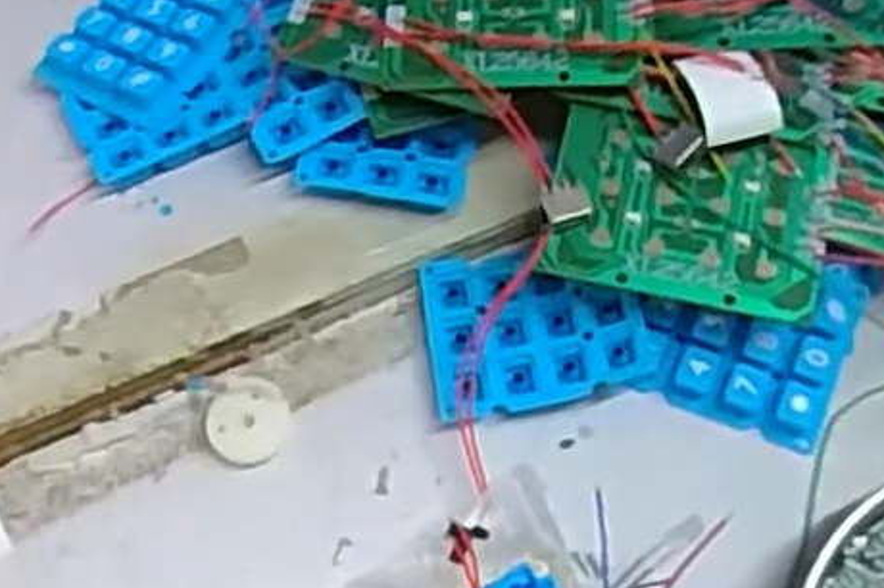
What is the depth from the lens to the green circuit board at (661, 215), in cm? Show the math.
Edges: (544, 198), (821, 240)
Physical span across the line of sight ≈ 7.6 cm
Span in the image = sqrt((821 - 544)^2 + (240 - 198)^2) = 280 px
Focal length ≈ 1280 px
Depth = focal length * physical span / span in the image = 1280 * 7.6 / 280 = 34.7 cm
